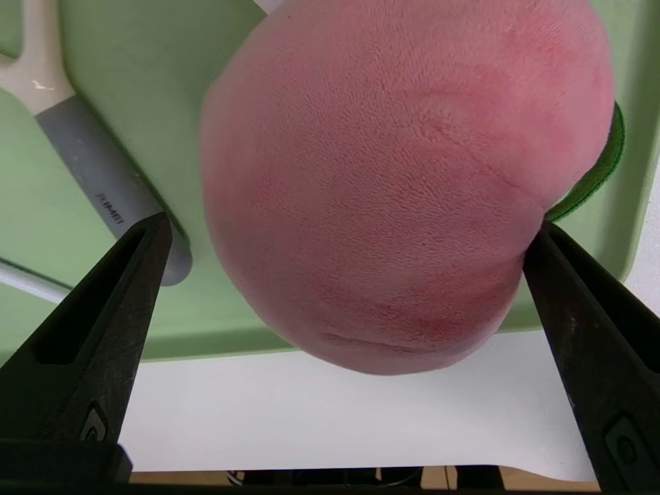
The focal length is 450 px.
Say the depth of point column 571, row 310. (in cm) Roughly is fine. 9 cm
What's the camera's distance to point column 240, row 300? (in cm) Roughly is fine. 22 cm
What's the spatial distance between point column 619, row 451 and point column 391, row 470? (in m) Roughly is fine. 0.25 m
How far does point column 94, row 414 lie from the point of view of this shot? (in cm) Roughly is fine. 7 cm
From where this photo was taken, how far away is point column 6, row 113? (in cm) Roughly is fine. 17 cm
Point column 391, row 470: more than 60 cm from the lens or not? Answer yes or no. no
